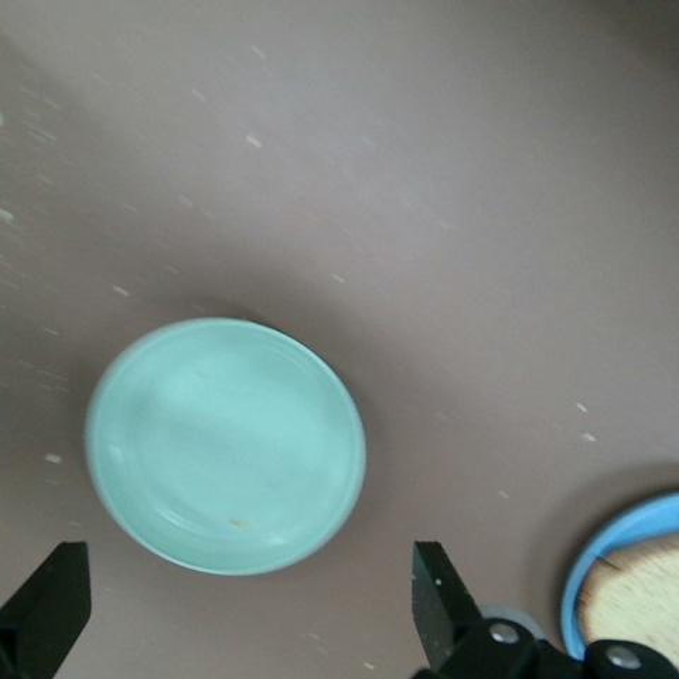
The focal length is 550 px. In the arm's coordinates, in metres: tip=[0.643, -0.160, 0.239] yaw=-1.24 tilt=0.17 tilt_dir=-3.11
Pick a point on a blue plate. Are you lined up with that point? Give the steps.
Blue plate: at (634, 525)
Where the gripper would land: (289, 349)
Gap right in the image ≈ 0.261 m
Gap up in the image ≈ -0.142 m
Image right, in the arm's axes = (cos(yaw), sin(yaw)) = (cos(-1.24), sin(-1.24)) = (0.325, -0.946)
Image up, in the arm's axes = (-sin(yaw), cos(yaw)) = (0.946, 0.325)
Move = gap right × image right + gap up × image up = 0.261 × (0.325, -0.946) + (-0.142) × (0.946, 0.325) = (-0.050, -0.293) m
Goal = tip + move = (0.643, -0.160) + (-0.050, -0.293) = (0.593, -0.453) m
Length of the move = √((-0.050)² + (-0.293)²) = 0.297 m
Lined up (within 0.02 m)? 0.297 ≥ 0.02, so no
